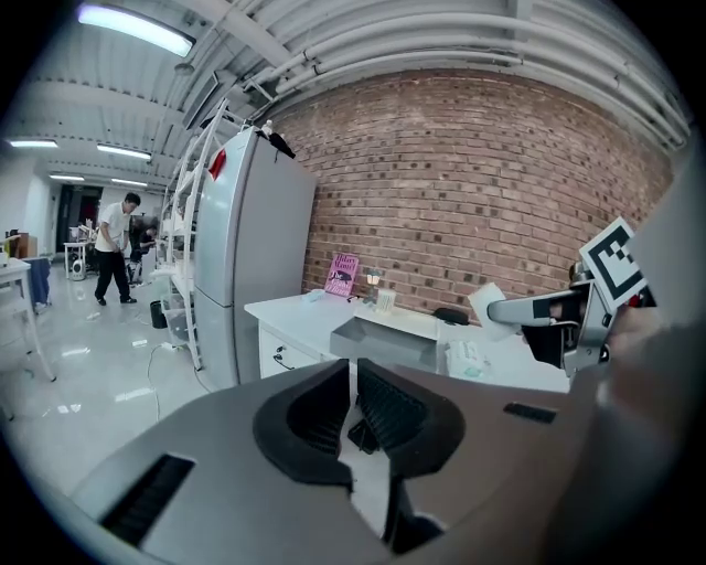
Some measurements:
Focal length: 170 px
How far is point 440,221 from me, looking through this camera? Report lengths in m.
0.782 m
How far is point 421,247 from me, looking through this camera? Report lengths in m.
0.834 m
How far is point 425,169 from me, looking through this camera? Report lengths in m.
0.790 m
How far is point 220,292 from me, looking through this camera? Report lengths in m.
0.648 m
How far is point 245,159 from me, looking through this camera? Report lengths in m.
0.563 m
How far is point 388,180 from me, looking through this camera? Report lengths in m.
0.886 m
